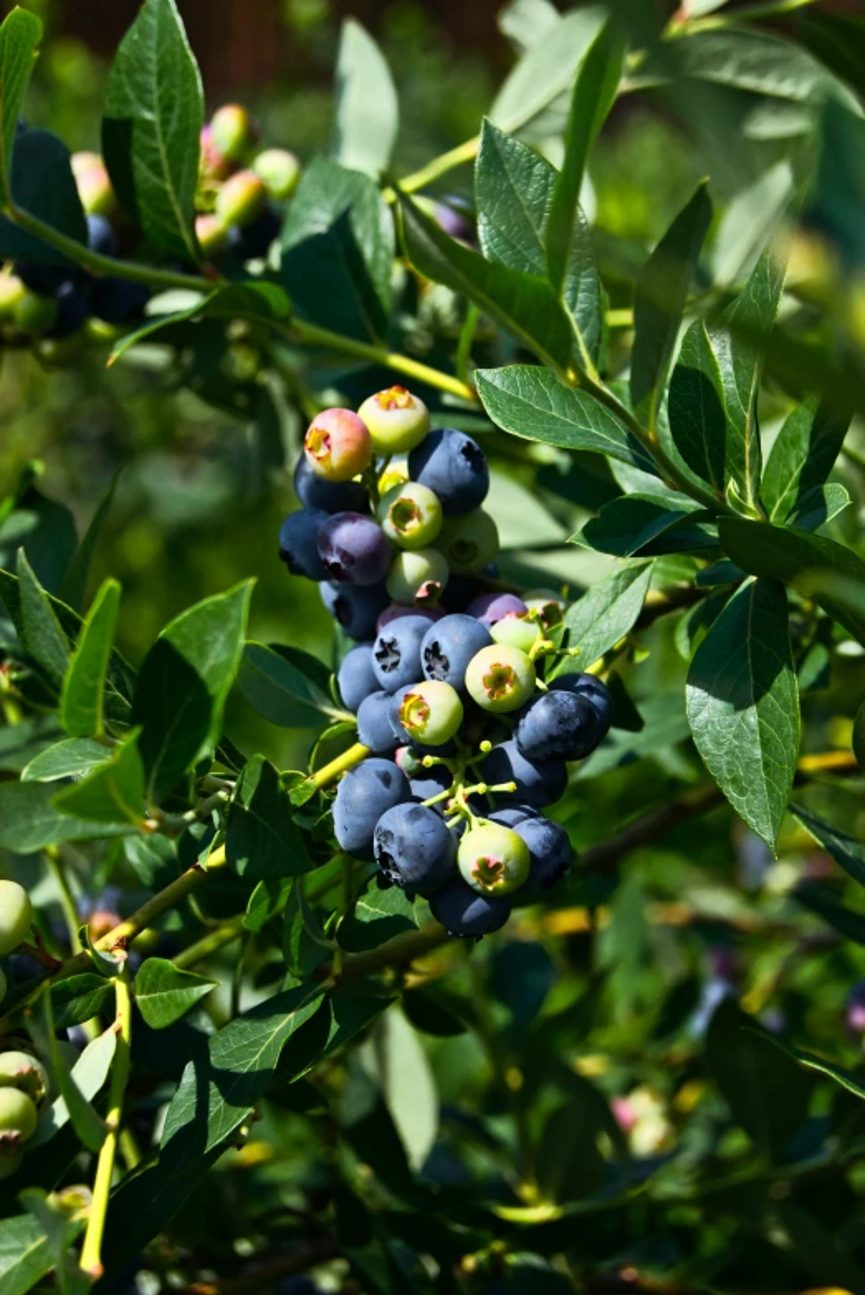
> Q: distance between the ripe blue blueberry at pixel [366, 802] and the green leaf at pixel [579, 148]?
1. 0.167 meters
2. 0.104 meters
2. 0.104 meters
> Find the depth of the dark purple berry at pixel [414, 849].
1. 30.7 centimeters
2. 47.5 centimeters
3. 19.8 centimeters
1. 30.7 centimeters
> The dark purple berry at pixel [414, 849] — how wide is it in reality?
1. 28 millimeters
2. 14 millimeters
2. 14 millimeters
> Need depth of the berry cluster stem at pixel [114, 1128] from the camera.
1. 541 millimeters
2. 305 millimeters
2. 305 millimeters
